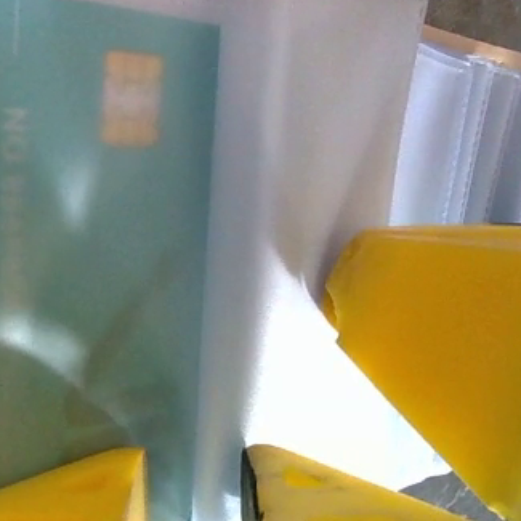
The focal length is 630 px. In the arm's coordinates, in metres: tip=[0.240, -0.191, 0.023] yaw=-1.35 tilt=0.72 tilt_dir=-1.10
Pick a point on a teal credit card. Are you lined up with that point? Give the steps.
Teal credit card: at (52, 140)
Going straight down, the gripper lands at: (169, 462)
Gap right in the picture ~ -0.015 m
Gap up in the picture ~ 0.052 m
Picture right, in the arm's axes = (cos(yaw), sin(yaw)) = (cos(-1.35), sin(-1.35)) = (0.219, -0.976)
Picture up, in the arm's axes = (-sin(yaw), cos(yaw)) = (0.976, 0.219)
Move = gap right * picture right + gap up * picture up = -0.015 * (0.219, -0.976) + 0.052 * (0.976, 0.219) = (0.047, 0.026) m
New position = tip + move = (0.240, -0.191) + (0.047, 0.026) = (0.287, -0.165) m
Length of the move = sqrt(0.047**2 + 0.026**2) = 0.054 m
Lined up (within 0.02 m)? 0.054 >= 0.02, so no
